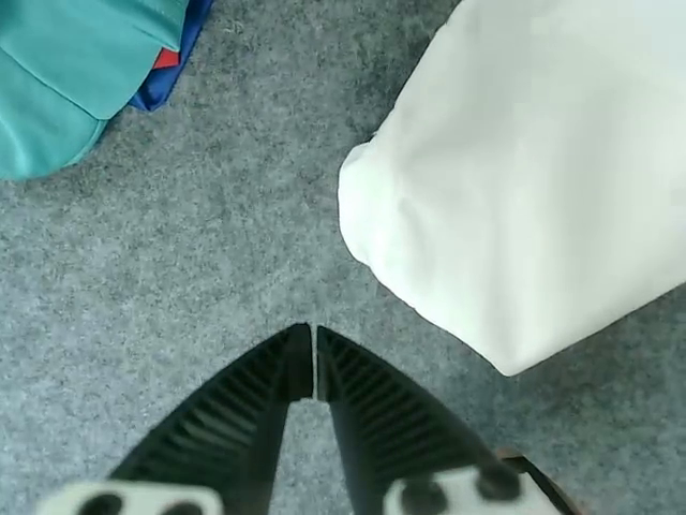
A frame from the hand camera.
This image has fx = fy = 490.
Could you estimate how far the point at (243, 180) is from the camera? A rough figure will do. 0.20 meters from the camera.
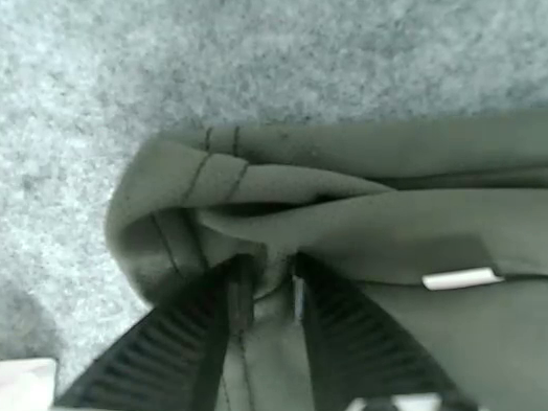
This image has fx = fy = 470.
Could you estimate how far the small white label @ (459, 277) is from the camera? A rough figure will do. 0.13 meters from the camera.
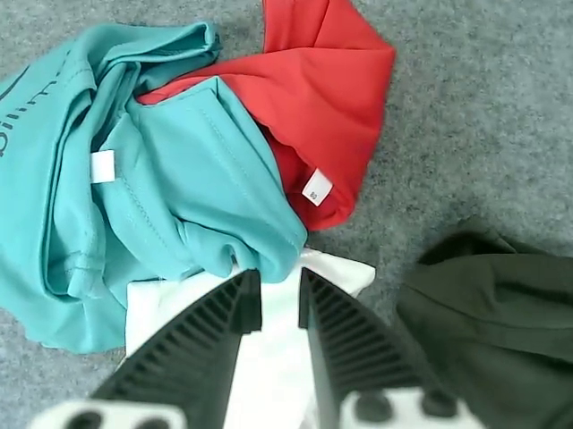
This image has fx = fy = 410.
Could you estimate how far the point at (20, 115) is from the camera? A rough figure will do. 0.18 meters from the camera.
